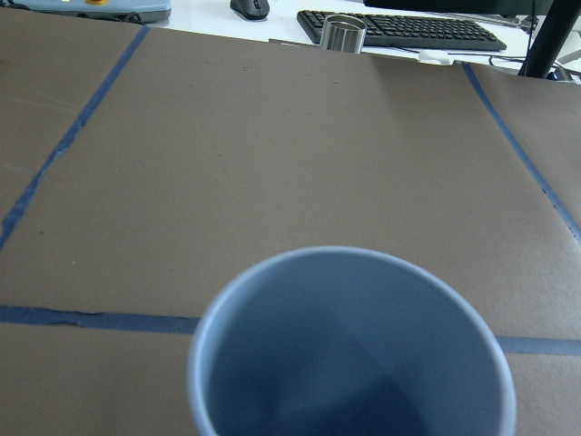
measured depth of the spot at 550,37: 59 centimetres
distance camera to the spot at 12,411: 18 centimetres
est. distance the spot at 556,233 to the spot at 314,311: 26 centimetres
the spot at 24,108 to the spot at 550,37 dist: 65 centimetres
